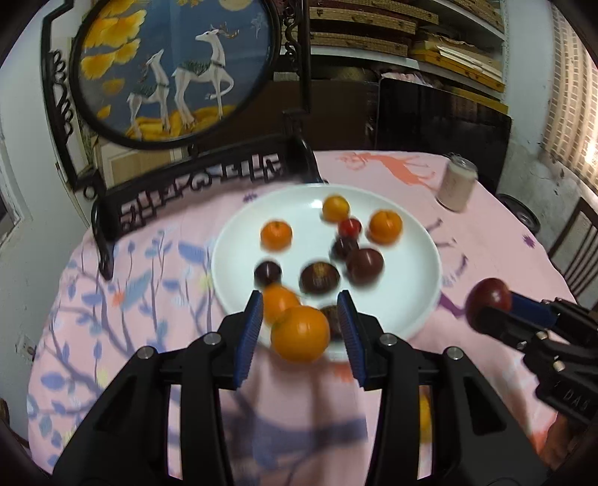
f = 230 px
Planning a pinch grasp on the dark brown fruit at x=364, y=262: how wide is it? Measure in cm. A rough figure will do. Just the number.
4

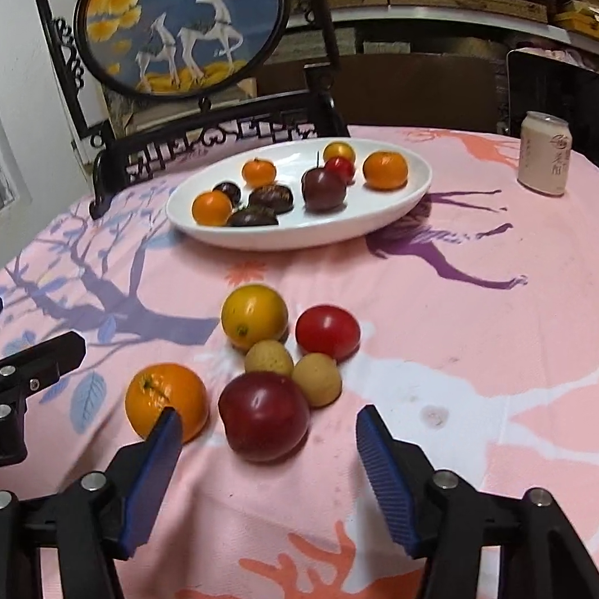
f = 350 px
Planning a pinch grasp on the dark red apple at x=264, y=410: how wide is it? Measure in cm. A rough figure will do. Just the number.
3

